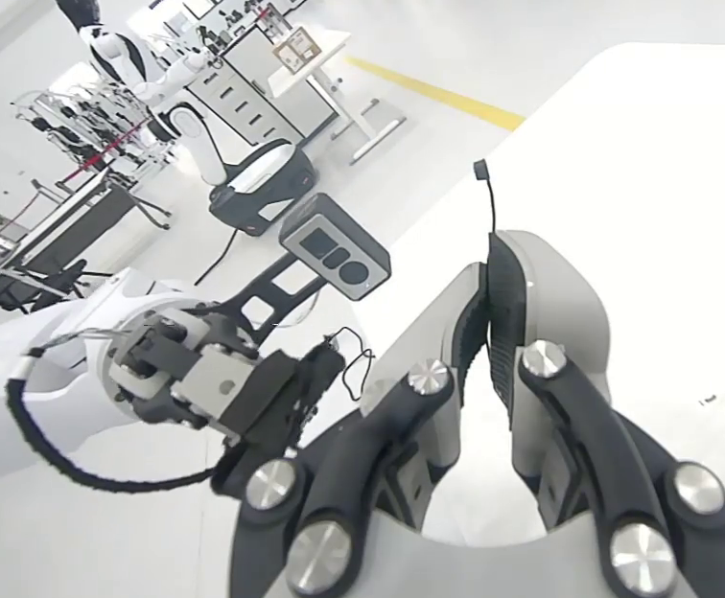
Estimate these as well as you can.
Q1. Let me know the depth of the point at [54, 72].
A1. 18.7 feet

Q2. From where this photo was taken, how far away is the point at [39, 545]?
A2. 8.2 feet

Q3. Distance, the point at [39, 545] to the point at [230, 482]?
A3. 9.3 feet

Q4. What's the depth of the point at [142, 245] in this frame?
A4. 15.1 feet

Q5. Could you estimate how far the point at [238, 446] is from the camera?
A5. 0.6 feet

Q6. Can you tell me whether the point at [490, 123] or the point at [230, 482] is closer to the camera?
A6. the point at [230, 482]

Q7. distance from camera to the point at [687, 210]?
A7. 1.1 feet

